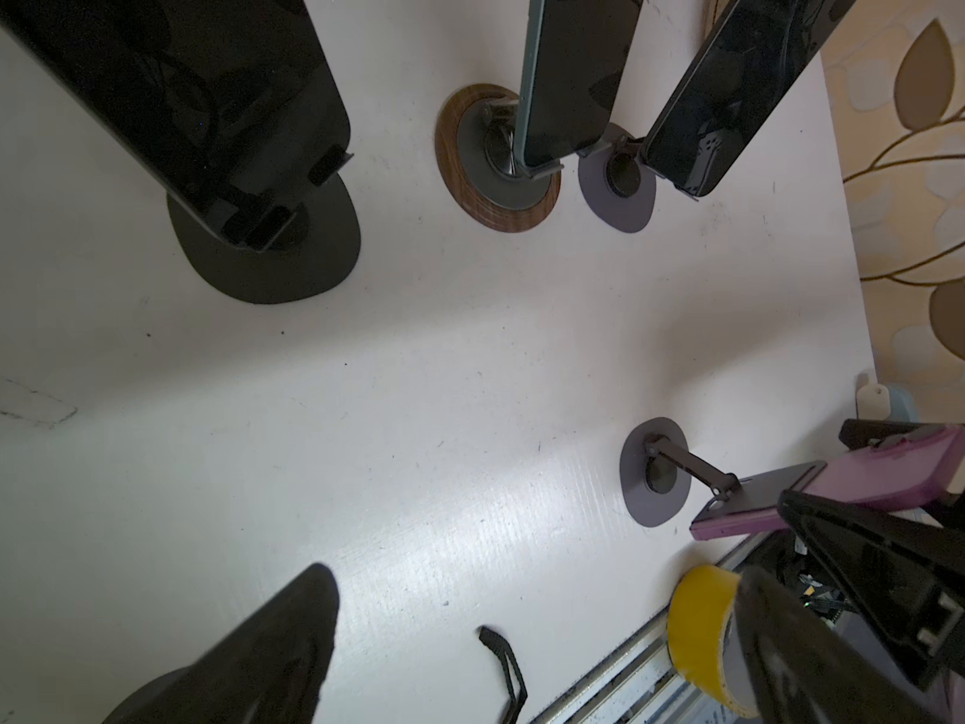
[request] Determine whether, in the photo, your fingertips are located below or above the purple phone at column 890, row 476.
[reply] In the photo, the fingertips are below the purple phone at column 890, row 476.
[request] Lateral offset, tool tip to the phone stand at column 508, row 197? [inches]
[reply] Looks like 0.7 inches to the left.
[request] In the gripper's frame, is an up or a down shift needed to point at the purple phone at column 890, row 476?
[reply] Shift down.
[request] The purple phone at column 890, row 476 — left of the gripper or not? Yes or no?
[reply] no
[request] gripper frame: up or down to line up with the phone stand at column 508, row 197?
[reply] Shift up.
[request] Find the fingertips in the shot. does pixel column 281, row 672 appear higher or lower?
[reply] Pixel column 281, row 672 is lower in the shot.
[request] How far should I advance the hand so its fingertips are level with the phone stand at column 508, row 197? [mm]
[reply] Roughly 224 millimetres.
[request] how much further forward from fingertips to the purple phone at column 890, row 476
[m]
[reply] About 0.087 metres.
